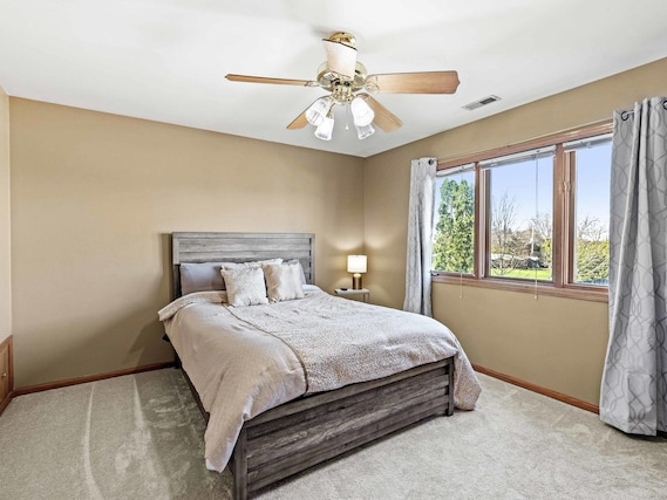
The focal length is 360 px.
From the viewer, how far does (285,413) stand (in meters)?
1.88

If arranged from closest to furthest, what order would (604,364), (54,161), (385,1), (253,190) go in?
(385,1) < (604,364) < (54,161) < (253,190)

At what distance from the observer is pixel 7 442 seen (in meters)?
2.32

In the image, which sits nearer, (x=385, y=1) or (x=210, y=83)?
(x=385, y=1)

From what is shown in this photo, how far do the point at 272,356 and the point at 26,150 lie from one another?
9.69ft

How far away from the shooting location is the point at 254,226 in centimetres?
422

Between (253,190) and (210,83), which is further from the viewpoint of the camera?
(253,190)

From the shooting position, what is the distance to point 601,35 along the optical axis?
2120 millimetres

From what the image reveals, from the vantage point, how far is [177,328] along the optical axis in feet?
9.84

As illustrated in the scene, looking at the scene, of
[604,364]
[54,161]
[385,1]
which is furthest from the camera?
[54,161]

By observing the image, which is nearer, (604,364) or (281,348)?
(281,348)

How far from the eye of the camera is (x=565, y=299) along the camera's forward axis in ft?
9.50

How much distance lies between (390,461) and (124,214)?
3177mm

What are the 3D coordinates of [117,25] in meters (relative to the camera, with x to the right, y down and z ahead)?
(-1.23, -1.29, 2.06)

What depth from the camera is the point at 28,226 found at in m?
3.11

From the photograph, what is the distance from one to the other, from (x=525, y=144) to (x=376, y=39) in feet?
5.83

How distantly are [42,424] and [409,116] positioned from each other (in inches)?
153

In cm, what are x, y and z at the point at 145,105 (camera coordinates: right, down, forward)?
(-169, -130, 324)

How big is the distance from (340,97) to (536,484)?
2498mm

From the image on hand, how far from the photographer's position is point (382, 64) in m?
2.48

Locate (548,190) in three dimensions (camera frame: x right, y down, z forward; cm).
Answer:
(186, -52, 307)

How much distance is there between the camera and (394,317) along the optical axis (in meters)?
2.70

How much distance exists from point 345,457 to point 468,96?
287 centimetres
